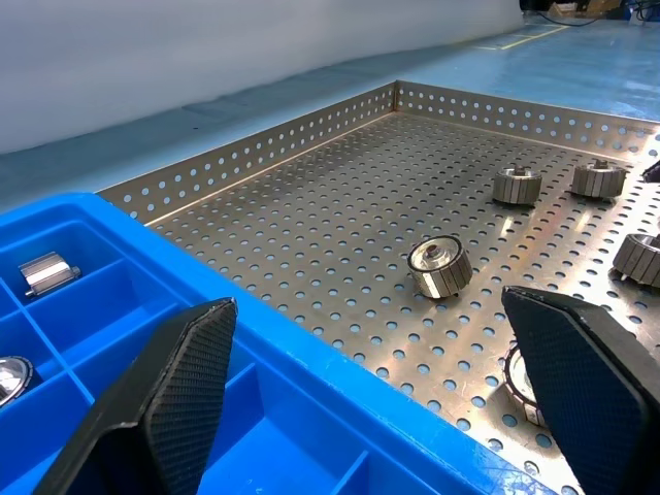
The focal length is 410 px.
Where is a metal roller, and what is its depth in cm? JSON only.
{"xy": [438, 263], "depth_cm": 26.6}
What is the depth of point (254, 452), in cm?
17.0
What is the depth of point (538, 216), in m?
0.342
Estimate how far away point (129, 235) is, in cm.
20.9
